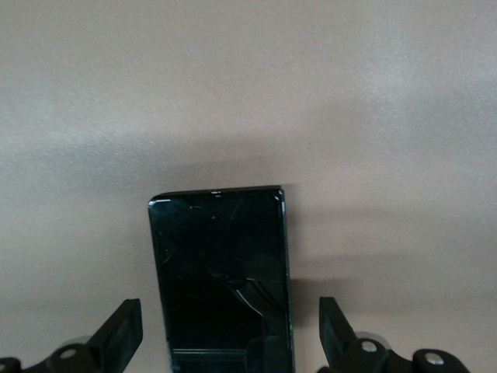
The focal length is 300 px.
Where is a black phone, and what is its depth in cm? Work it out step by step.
Pixel: (221, 252)
Opposite edges: (159, 287), (289, 279)
Apparent size = sqrt((289 - 159)^2 + (287 - 279)^2) = 130 px
Actual size ≈ 6.8 cm
Depth = focal length * actual size / apparent size = 300 * 6.8 / 130 = 15.7 cm
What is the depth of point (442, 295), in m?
0.164
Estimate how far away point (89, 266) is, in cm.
17.6
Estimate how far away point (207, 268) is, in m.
0.153
